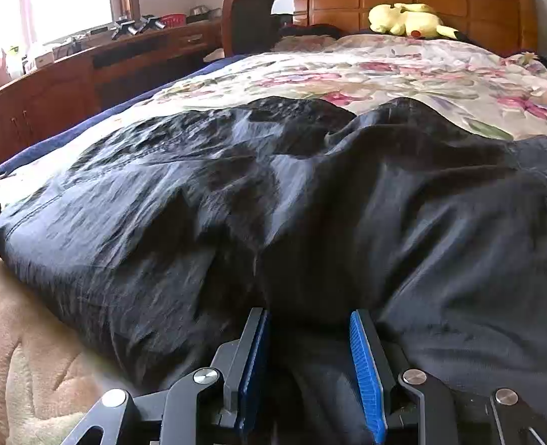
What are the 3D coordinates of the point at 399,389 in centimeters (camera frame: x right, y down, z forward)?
(3.3, 4.5, 6.9)

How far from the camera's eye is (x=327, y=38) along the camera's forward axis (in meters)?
1.41

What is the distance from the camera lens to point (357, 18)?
1.38m

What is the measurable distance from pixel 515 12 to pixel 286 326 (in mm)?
1932

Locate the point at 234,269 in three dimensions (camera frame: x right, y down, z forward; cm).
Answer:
(-1.7, 2.0, 13.0)

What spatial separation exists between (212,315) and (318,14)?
1823mm

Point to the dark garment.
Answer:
(362, 209)

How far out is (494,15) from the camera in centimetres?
104.5

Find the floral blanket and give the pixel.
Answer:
(487, 93)

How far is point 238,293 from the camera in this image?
12.6 centimetres

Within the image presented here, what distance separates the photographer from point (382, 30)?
1.28 metres

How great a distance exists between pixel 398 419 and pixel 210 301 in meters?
0.09

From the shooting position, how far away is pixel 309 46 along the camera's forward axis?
1341 millimetres

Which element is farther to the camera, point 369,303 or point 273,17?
point 273,17

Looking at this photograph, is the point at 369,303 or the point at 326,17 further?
the point at 326,17

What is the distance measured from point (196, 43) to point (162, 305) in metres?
1.69

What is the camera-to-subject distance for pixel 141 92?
122.8 centimetres

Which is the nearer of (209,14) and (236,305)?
(236,305)

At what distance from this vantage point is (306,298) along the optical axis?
12.4 centimetres
